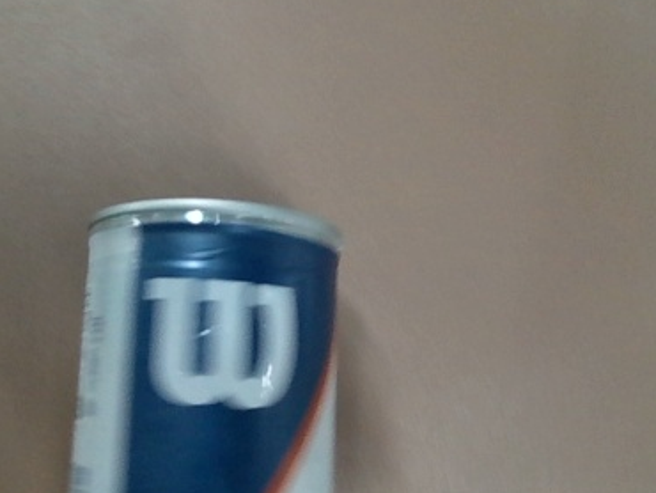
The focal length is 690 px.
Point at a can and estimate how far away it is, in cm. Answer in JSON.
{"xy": [203, 476], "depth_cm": 15.2}
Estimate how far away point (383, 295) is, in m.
0.24
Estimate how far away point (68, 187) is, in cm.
25.3
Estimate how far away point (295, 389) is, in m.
0.16
